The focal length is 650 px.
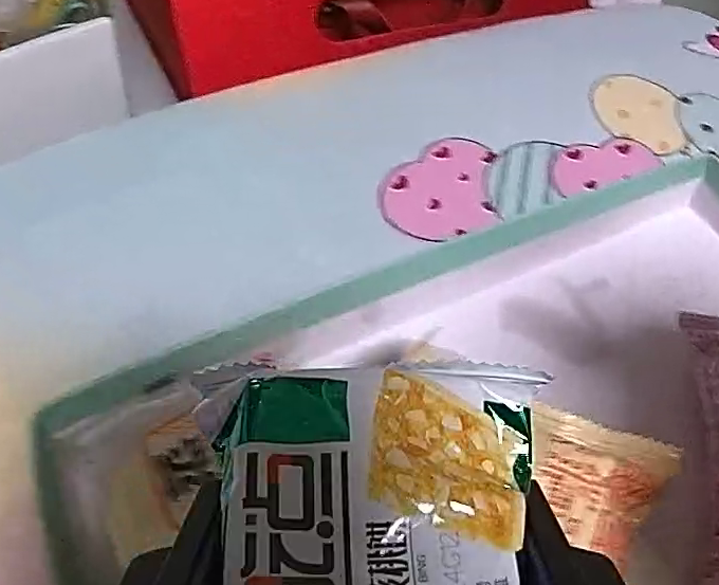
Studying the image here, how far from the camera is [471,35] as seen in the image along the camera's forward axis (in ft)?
1.217

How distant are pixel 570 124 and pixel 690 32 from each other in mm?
172

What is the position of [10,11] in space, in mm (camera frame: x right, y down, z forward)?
(-216, -178, 335)

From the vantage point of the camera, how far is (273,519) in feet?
0.312

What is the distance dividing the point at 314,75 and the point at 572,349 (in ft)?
0.674

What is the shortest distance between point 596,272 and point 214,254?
15.2 cm

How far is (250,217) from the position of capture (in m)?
0.267

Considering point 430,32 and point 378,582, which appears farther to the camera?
point 430,32

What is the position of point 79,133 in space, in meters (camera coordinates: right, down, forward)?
(-0.157, -0.091, 0.336)

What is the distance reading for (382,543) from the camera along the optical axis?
94 millimetres

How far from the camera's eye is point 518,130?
307 millimetres

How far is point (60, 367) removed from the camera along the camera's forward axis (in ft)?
0.708

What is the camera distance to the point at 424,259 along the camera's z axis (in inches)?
8.64

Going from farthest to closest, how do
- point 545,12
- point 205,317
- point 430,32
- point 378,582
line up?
point 545,12
point 430,32
point 205,317
point 378,582

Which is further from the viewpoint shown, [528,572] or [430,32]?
[430,32]

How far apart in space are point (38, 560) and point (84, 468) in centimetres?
3.6

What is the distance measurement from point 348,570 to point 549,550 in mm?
31

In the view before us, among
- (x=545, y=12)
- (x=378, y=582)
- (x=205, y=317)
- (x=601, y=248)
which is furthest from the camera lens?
(x=545, y=12)

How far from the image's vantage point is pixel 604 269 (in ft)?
0.813

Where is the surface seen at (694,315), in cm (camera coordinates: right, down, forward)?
(12.1, 0.7, 21.3)

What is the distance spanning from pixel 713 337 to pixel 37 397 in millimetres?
233

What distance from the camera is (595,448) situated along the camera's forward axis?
0.136 metres
